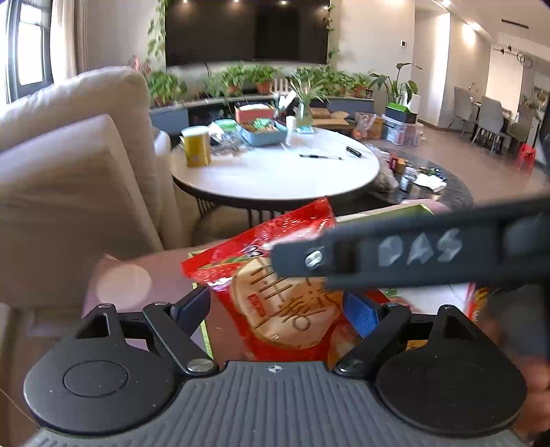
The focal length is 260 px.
The distance from the camera to point (386, 121) is 245.1 cm.
The depth of point (266, 118) is 102.5 cm.
The distance between the lens and point (160, 397) is 4.5 cm.
From the lens, point (265, 47) is about 199.9 cm away.
Given point (218, 126) and point (278, 304), the farther one from the lens is point (218, 126).
Point (178, 94) has a depth from the camera of 186.7 cm.
